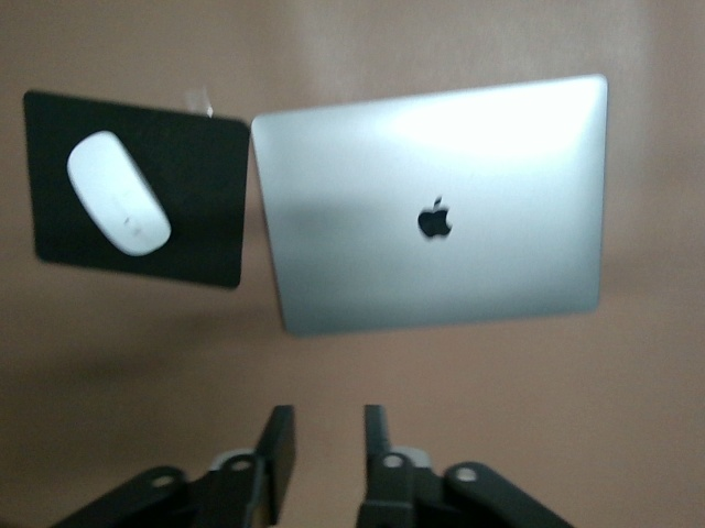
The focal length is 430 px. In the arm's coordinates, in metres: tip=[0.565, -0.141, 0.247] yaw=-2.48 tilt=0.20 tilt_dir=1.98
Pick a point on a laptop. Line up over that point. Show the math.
Laptop: pixel (430, 209)
Where the gripper would land: (357, 260)
Gap right in the image ≈ 0.066 m
Gap up in the image ≈ 0.047 m
Image right, in the arm's axes = (cos(yaw), sin(yaw)) = (cos(-2.48), sin(-2.48)) = (-0.789, -0.614)
Image up, in the arm's axes = (-sin(yaw), cos(yaw)) = (0.614, -0.789)
Move = gap right × image right + gap up × image up = 0.066 × (-0.789, -0.614) + 0.047 × (0.614, -0.789) = (-0.023, -0.078) m
Target = tip + move = (0.565, -0.141) + (-0.023, -0.078) = (0.542, -0.219) m
Length of the move = √((-0.023)² + (-0.078)²) = 0.081 m
Lined up to begin with (within 0.02 m)? 0.081 ≥ 0.02, so no
